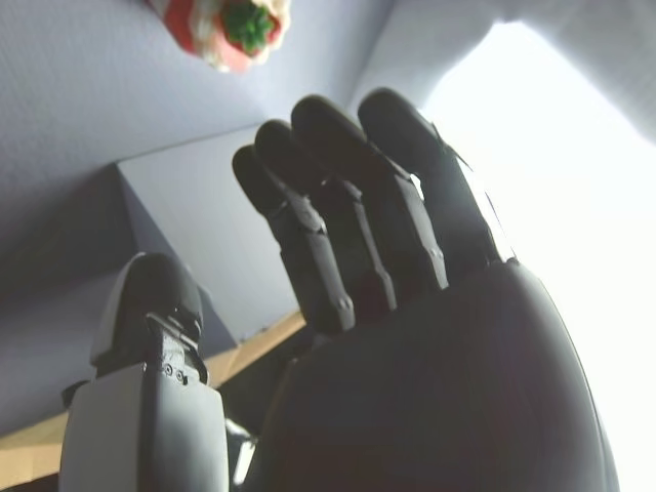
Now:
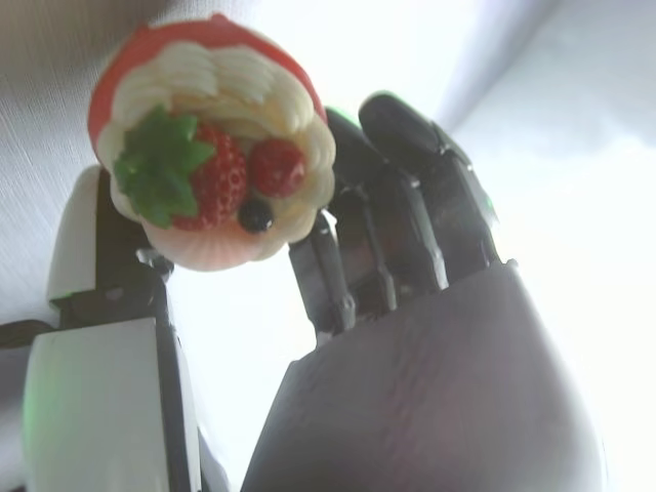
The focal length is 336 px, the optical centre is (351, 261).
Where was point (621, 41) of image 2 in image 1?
out of view
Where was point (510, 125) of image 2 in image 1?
[419, 22]
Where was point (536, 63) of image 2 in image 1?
out of view
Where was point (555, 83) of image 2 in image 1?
out of view
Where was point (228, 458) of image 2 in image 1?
[208, 285]
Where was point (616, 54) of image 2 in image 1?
out of view
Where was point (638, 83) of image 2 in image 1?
out of view
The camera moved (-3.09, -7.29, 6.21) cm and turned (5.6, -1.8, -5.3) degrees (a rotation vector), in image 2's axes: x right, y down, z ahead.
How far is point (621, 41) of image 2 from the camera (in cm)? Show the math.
In image 1: out of view, so can't triangulate
Depth ≈ 18.7 cm
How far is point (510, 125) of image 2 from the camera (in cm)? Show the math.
In image 1: (419, 22)
Lens distortion: small
Corrected for the turn = (419, 22) rotated by (-5.6, 1.8, 5.3) degrees = (445, 74)
Parallax in x = 445 − 510 = -65 px
Pixels from centre = 445 − 351 = 94 px
Depth = (focal length × move right − pixels from centre × move ahead) / parallax = (336 × (-3.09) − 94 × 6.21) / (-65) = (-1038.24 − 583.74) / (-65) = -1621.98 / (-65) = 25.0 cm
